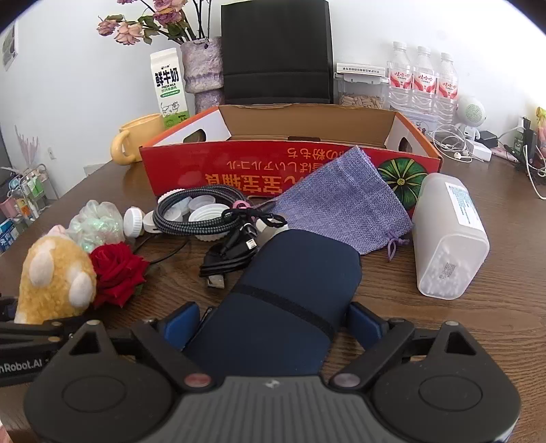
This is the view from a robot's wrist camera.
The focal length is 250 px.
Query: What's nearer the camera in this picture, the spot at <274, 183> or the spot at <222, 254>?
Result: spot at <222, 254>
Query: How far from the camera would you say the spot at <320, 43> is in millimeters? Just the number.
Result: 396
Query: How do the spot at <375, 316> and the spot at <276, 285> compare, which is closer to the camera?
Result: spot at <375, 316>
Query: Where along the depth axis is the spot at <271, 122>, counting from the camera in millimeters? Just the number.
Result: 417
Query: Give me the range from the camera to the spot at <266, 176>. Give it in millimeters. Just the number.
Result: 246
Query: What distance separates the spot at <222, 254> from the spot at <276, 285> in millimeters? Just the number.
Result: 67
